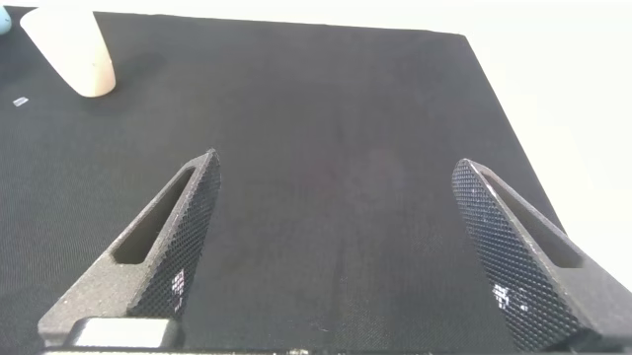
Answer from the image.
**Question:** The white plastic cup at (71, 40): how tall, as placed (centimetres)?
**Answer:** 10.6cm.

